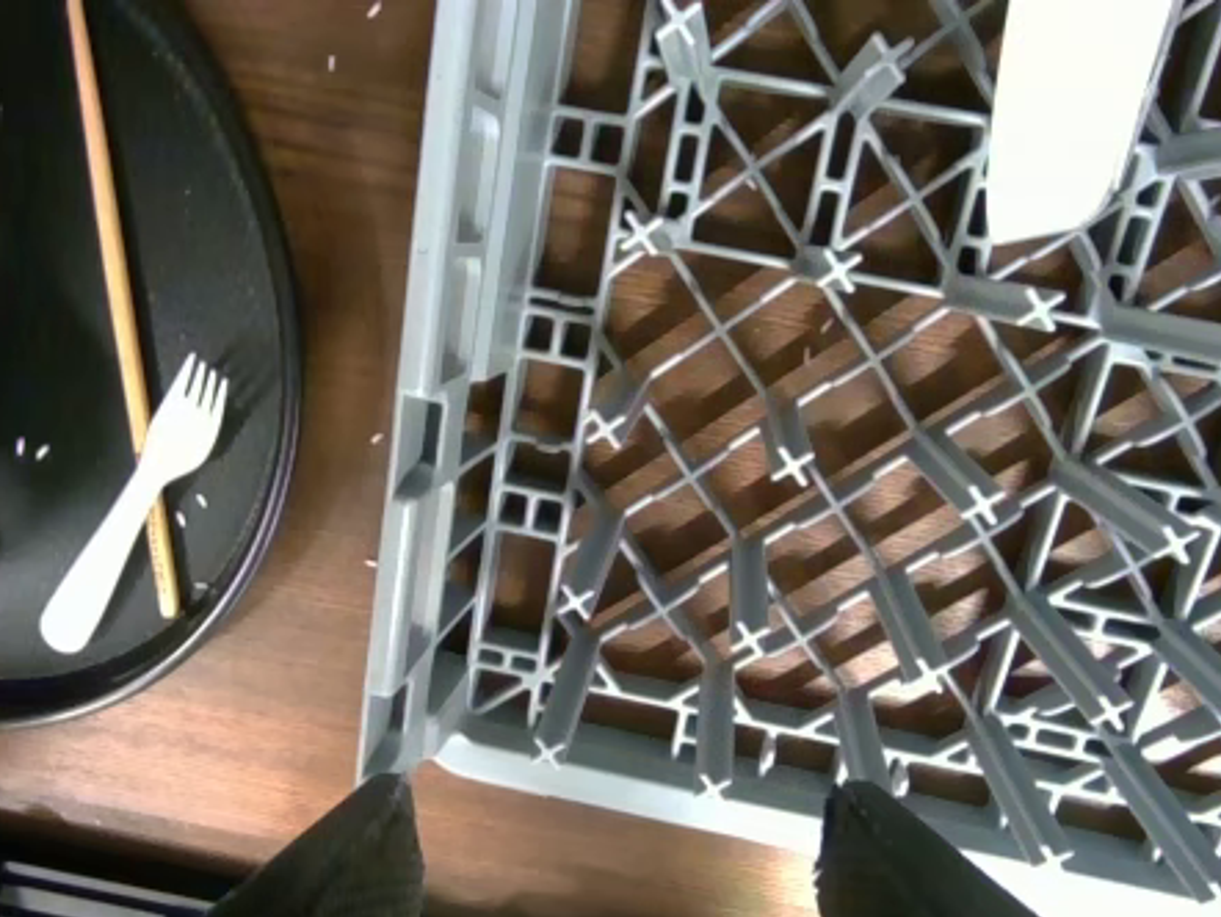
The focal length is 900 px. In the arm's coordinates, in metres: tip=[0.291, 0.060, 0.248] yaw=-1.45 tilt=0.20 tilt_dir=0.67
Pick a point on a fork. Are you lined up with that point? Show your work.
Fork: at (189, 418)
Where the gripper would land: (693, 416)
Offset right in the picture ≈ -0.201 m
Offset up in the picture ≈ -0.005 m
Picture right, in the arm's axes = (cos(yaw), sin(yaw)) = (cos(-1.45), sin(-1.45)) = (0.121, -0.993)
Picture up, in the arm's axes = (-sin(yaw), cos(yaw)) = (0.993, 0.121)
Move = offset right × picture right + offset up × picture up = -0.201 × (0.121, -0.993) + (-0.005) × (0.993, 0.121) = (-0.029, 0.199) m
Target = tip + move = (0.291, 0.060) + (-0.029, 0.199) = (0.262, 0.259) m
Distance to move = √((-0.029)² + 0.199²) = 0.201 m
Lined up (within 0.02 m)? 0.201 ≥ 0.02, so no
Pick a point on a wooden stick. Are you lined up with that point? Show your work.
Wooden stick: at (114, 263)
Where the gripper would land: (693, 416)
Offset right in the picture ≈ -0.227 m
Offset up in the picture ≈ 0.056 m
Picture right, in the arm's axes = (cos(yaw), sin(yaw)) = (cos(-1.45), sin(-1.45)) = (0.121, -0.993)
Picture up, in the arm's axes = (-sin(yaw), cos(yaw)) = (0.993, 0.121)
Move = offset right × picture right + offset up × picture up = -0.227 × (0.121, -0.993) + 0.056 × (0.993, 0.121) = (0.028, 0.232) m
Target = tip + move = (0.291, 0.060) + (0.028, 0.232) = (0.319, 0.292) m
Distance to move = √(0.028² + 0.232²) = 0.234 m
Lined up (within 0.02 m)? 0.234 ≥ 0.02, so no
